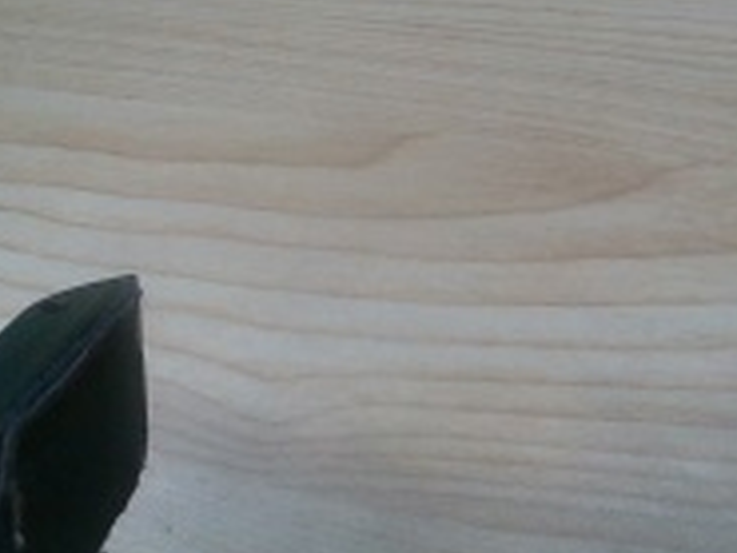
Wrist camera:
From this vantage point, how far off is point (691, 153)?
Approximately 17.8 cm.
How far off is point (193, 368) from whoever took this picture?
Around 14.8 cm.
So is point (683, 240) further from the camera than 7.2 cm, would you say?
Yep.
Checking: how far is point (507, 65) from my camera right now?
It's about 20.1 cm away.
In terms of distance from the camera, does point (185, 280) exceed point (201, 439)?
Yep.
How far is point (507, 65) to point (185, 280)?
9.2 cm or so.
